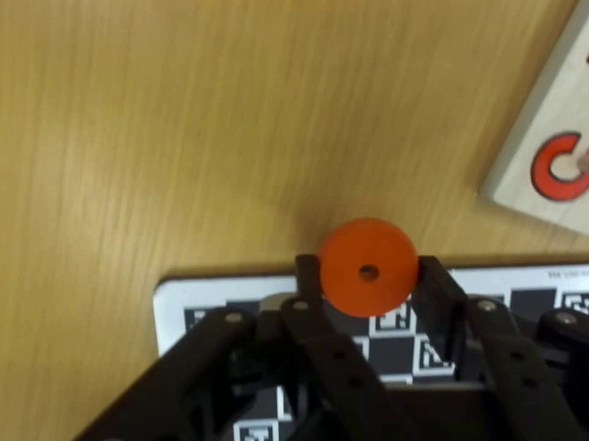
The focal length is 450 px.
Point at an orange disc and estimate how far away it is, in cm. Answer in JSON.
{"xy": [367, 250], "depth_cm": 15.7}
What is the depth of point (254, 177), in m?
0.174
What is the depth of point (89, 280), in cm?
18.5
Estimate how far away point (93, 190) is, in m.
0.173
